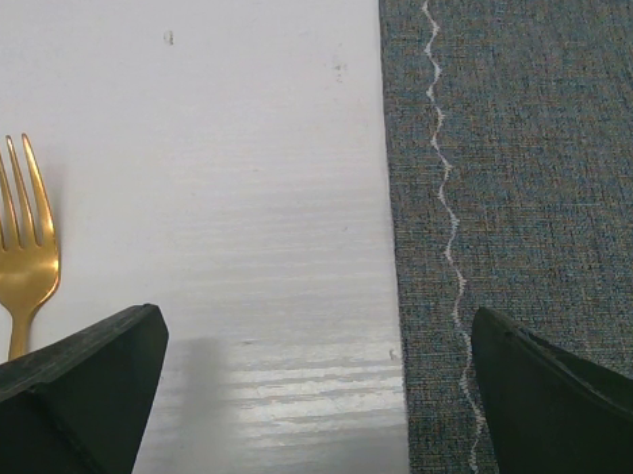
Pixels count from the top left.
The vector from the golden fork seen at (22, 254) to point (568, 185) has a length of 20.7 centimetres.
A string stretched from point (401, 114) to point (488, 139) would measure 3.6 centimetres.
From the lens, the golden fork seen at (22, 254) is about 19.9 centimetres away.
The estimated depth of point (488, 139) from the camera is 20.8 centimetres.
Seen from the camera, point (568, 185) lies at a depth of 19.9 centimetres.
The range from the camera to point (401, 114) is 21.6 centimetres.
